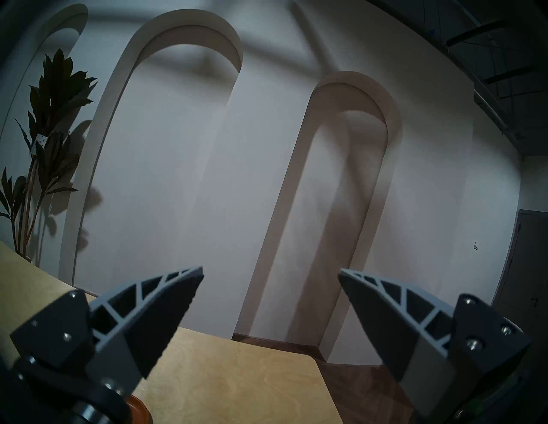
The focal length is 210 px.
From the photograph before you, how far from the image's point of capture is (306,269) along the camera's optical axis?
1.637 meters

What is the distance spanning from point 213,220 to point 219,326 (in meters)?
0.731

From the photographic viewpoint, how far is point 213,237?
1323 millimetres

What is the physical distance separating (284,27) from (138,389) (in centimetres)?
190.1

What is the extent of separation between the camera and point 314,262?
64.75 inches

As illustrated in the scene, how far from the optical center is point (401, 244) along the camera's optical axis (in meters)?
1.555

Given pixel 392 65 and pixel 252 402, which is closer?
pixel 252 402

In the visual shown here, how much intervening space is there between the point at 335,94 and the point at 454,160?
122.4cm

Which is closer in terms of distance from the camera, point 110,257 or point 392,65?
point 110,257

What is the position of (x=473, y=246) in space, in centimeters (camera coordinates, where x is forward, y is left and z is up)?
(197.5, -229.7, -39.4)

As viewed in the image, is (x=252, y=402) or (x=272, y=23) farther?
(x=272, y=23)

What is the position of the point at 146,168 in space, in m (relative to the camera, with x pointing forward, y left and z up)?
(1.375, 0.862, 0.301)

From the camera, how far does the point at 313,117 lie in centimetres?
157.2

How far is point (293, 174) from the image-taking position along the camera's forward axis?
157.2 cm

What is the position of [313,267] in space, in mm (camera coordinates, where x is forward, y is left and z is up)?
(1646, -339, -453)

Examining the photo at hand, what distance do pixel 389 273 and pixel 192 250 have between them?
1474 millimetres

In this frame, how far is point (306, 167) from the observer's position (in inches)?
62.43

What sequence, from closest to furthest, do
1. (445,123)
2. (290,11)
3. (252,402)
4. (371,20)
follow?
(252,402) → (290,11) → (371,20) → (445,123)

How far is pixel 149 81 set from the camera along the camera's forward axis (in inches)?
52.43

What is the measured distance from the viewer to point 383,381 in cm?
139.1

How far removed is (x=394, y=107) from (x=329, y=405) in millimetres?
1893

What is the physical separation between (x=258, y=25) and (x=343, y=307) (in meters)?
2.178

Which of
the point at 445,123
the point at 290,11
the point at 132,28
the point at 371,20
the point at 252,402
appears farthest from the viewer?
the point at 445,123
